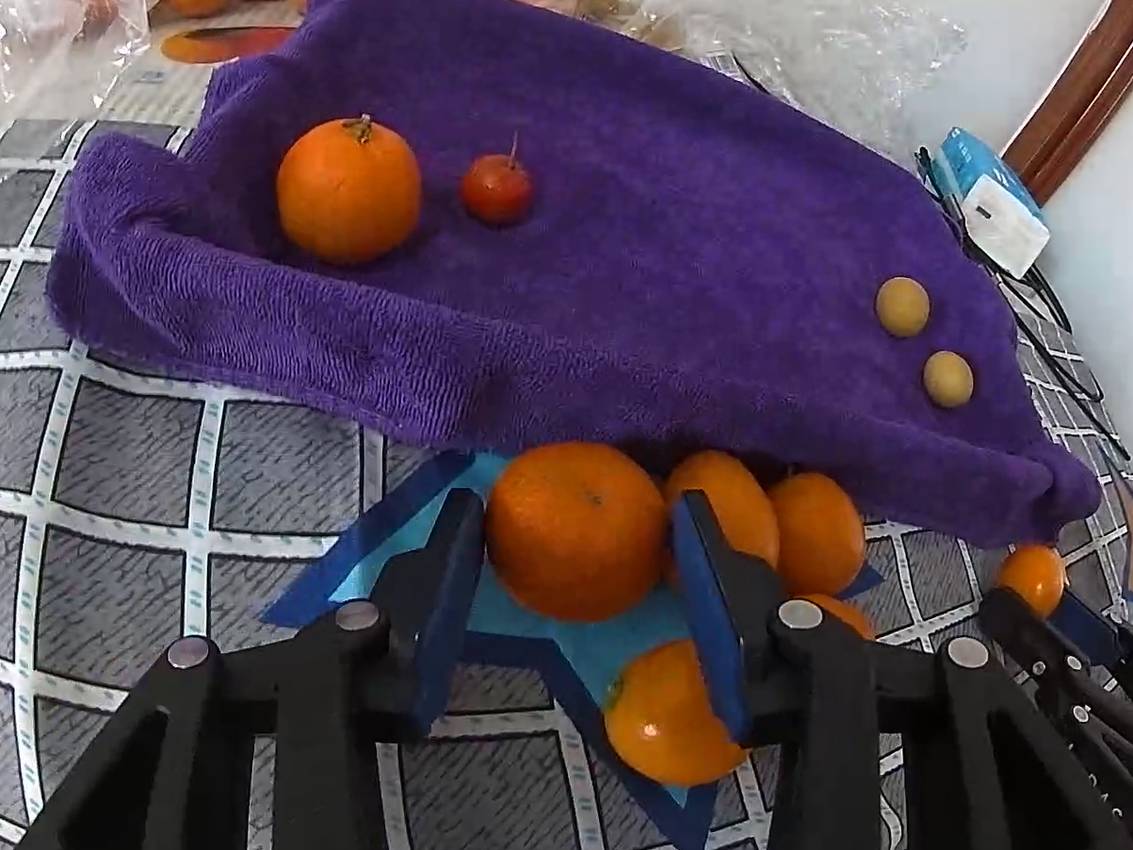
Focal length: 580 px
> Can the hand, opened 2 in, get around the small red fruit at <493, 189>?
yes
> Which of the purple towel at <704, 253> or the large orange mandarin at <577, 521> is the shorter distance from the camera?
large orange mandarin
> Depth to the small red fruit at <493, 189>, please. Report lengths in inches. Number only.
7.0
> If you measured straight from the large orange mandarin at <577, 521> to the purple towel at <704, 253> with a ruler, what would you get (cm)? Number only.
14.0
